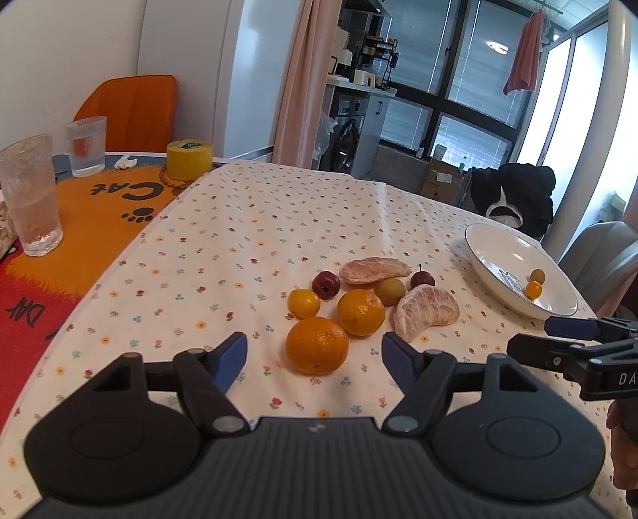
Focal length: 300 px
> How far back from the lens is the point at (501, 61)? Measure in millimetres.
About 1793 millimetres
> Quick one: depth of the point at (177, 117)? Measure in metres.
About 0.881 metres
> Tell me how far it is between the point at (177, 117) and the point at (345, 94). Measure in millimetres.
About 1052 millimetres
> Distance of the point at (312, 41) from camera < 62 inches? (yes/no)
Yes
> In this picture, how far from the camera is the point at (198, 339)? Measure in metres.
About 0.208 metres
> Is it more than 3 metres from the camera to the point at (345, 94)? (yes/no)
No
